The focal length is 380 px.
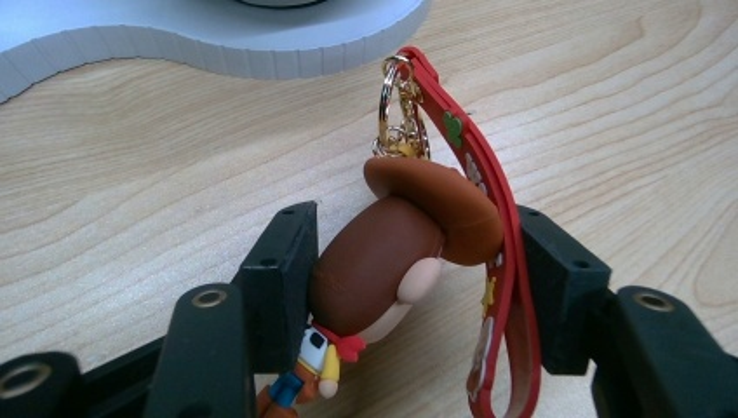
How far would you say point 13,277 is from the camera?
0.117 m

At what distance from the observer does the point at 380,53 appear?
17.6 centimetres

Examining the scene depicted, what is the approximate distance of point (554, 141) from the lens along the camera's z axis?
6.53 inches

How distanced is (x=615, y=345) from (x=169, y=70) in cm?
18.1

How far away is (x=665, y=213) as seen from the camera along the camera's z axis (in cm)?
15.4

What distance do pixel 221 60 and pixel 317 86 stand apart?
41mm

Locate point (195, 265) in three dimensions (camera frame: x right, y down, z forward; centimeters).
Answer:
(-5.7, 1.9, 12.5)

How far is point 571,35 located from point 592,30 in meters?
0.015

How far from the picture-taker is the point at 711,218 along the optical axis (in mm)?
156

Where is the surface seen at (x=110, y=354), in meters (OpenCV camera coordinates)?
(-0.076, 0.043, 0.110)

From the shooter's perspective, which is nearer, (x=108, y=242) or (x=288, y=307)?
(x=288, y=307)

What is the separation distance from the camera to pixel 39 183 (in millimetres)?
132

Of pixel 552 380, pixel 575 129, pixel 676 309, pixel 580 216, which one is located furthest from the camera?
pixel 575 129

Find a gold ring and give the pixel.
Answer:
[395, 112]

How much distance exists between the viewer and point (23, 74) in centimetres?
14.6

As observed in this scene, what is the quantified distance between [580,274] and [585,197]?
10.1 centimetres

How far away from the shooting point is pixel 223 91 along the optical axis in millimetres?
160

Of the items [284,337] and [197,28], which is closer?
[284,337]
